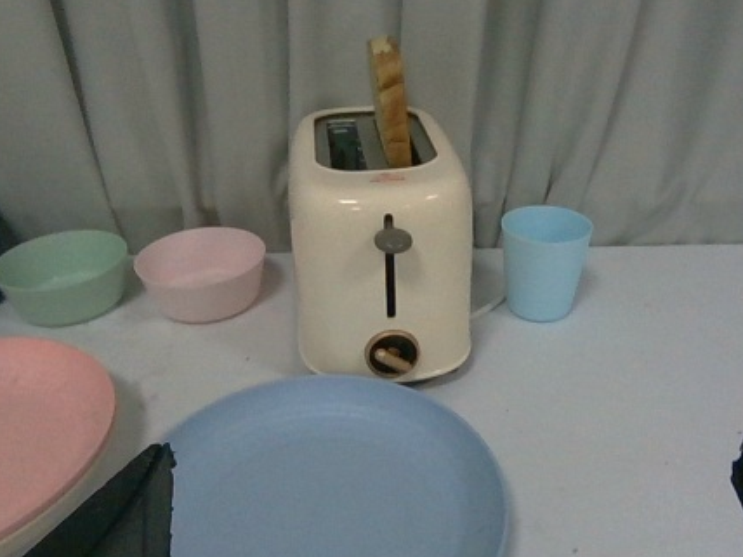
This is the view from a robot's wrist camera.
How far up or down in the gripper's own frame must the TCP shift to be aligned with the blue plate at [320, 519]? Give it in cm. 25.5 cm down
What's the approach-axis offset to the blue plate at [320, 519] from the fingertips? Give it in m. 0.215 m
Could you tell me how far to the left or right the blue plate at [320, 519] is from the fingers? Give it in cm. 3.9 cm left
